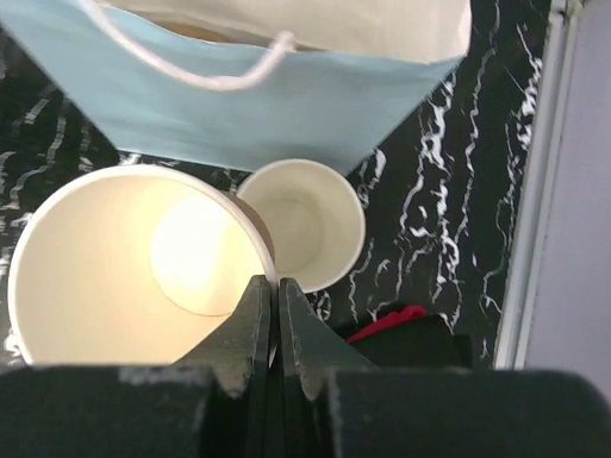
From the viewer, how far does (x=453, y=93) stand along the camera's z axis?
483 millimetres

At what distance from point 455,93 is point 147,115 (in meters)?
0.321

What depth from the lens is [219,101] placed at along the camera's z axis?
0.252 meters

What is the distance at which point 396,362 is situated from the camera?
0.384 metres

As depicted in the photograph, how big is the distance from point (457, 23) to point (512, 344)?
384mm

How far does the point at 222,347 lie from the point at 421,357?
32.5 cm

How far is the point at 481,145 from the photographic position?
482mm

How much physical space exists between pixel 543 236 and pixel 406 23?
304 millimetres

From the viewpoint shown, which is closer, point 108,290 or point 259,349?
point 259,349

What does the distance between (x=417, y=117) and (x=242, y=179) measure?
0.187 m

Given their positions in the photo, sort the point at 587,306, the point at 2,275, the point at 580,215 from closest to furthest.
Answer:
the point at 2,275 < the point at 587,306 < the point at 580,215

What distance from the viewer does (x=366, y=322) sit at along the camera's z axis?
447 mm

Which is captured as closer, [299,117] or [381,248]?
[299,117]

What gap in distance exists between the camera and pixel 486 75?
19.32 inches

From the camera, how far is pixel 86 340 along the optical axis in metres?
0.165

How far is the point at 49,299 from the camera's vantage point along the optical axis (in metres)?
0.154

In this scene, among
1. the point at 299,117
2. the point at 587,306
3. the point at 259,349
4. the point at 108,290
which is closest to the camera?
the point at 259,349

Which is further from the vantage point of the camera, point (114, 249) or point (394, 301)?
point (394, 301)

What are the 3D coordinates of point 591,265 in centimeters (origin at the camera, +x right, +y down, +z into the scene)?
(26.5, 3.4, 44.4)

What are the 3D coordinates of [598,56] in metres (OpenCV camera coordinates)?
(0.306, -0.181, 0.499)

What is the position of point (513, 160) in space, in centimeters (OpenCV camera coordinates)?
(21.2, -7.1, 48.6)

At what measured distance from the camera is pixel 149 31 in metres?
0.179

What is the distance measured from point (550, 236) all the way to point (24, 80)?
1.794ft
